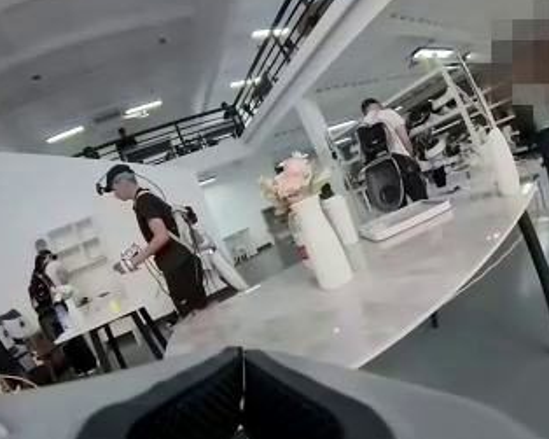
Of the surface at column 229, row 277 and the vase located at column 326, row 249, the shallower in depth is the vase located at column 326, row 249.
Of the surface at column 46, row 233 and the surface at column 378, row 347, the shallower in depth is the surface at column 378, row 347.
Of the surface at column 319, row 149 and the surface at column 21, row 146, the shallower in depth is the surface at column 319, row 149.
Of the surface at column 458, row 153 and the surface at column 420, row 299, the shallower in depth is the surface at column 420, row 299.
